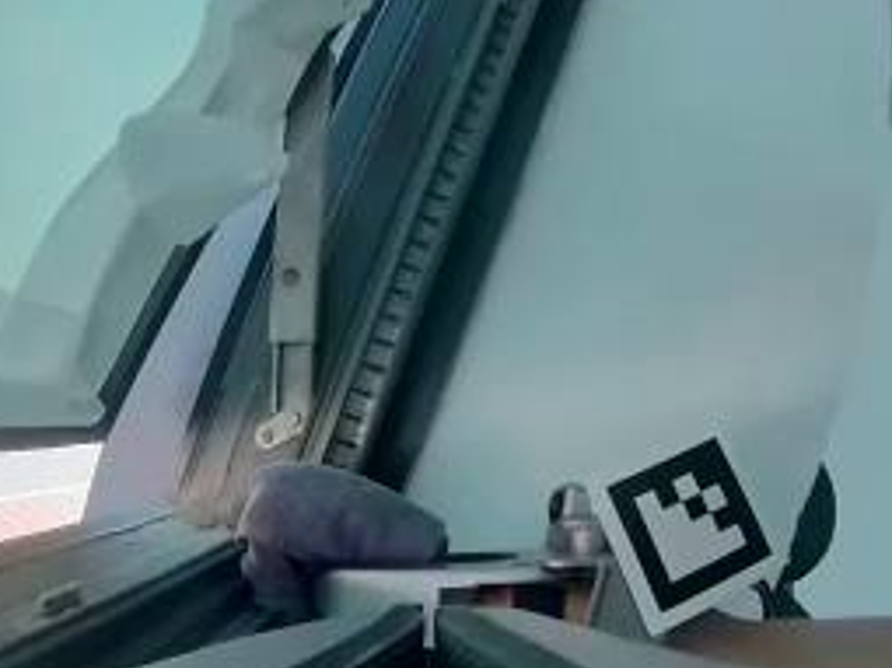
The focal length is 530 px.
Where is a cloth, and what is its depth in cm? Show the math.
Location: (341, 508)
Edge pixels: (242, 562), (396, 494)
Size in the image = √((396 - 242)² + (562 - 494)²) = 168 px
Physical size ≈ 7.5 cm
Distance = focal length × physical size / size in the image = 530 × 7.5 / 168 = 23.7 cm
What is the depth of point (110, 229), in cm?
28.2
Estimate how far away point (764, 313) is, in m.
0.311
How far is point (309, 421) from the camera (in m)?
0.298
